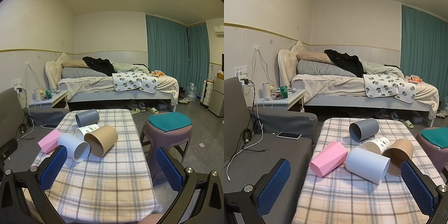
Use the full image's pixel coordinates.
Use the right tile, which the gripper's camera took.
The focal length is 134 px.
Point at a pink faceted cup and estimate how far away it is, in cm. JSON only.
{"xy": [328, 159], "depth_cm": 32.4}
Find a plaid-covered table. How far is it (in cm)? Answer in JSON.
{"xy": [351, 207], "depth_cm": 24.6}
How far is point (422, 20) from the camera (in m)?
2.189
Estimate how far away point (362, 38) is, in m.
2.530
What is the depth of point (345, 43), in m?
2.583
